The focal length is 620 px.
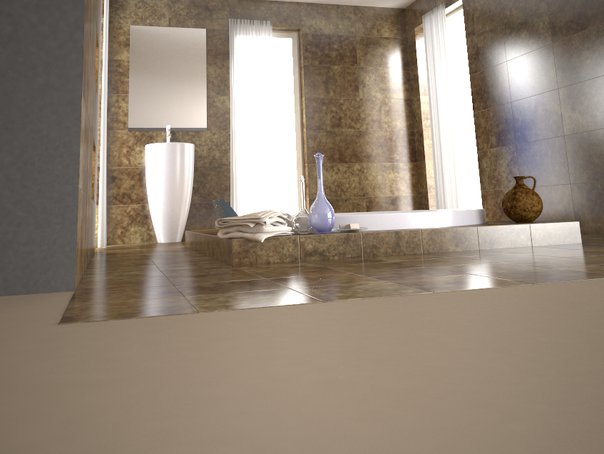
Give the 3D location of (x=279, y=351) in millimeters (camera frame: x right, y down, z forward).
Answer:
(-40, 215, 1186)

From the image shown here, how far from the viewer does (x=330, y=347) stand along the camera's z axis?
47.5 inches

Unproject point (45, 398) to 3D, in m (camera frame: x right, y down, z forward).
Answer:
(-0.36, 0.23, 0.95)

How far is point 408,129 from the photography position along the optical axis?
6.83m

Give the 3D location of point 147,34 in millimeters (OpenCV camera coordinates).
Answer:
(-1571, -1907, 5974)

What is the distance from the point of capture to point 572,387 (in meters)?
0.90

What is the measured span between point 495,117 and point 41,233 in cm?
422

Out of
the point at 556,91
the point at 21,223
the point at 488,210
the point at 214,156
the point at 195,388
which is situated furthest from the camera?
the point at 214,156

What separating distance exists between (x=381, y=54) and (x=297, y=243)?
4207mm

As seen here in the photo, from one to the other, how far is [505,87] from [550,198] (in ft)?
3.37

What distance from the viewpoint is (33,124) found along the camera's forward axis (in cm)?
219

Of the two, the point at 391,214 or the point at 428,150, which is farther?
the point at 428,150

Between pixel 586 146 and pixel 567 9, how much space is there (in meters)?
1.02

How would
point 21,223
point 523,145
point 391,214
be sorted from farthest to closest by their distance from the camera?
point 523,145, point 391,214, point 21,223

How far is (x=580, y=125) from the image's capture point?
441cm

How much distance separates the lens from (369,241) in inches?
128

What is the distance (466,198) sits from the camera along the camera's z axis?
663 cm

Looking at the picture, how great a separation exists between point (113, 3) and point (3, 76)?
4.16 meters

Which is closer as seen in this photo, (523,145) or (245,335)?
(245,335)

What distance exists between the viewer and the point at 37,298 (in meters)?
2.09

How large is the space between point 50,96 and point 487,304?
164cm

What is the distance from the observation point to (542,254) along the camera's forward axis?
298 centimetres
